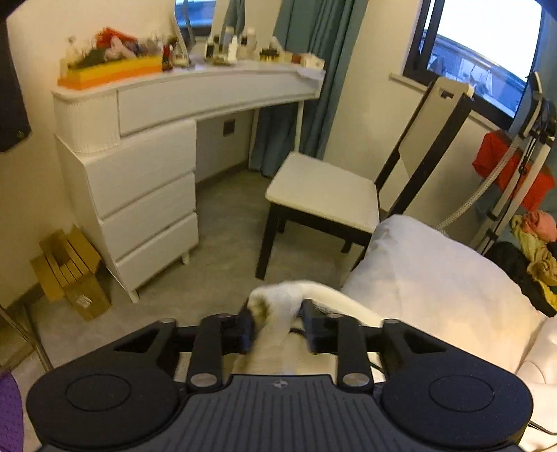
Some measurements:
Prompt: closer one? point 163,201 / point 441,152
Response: Point 441,152 is nearer.

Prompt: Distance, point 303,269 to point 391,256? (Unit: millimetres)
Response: approx 865 mm

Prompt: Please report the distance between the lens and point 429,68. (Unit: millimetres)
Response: Roughly 1060 mm.

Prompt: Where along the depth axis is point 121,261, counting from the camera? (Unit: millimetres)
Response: Depth: 729 mm.

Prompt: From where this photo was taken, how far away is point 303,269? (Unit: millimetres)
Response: That's 1224 mm.

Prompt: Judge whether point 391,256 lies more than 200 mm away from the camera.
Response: Yes

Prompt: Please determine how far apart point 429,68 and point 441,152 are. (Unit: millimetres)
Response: Best guess: 974 mm.

